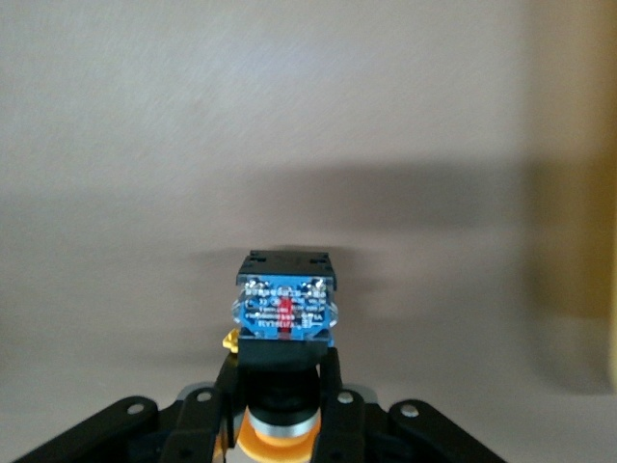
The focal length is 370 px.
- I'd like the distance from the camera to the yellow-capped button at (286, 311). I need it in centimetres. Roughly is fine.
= 13
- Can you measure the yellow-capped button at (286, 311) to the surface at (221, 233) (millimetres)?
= 60
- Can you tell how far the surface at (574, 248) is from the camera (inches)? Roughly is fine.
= 6
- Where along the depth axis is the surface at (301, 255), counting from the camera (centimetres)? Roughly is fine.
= 15
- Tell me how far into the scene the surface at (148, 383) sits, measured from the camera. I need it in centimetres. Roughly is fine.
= 20
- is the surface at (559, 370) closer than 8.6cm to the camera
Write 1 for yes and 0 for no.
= 0
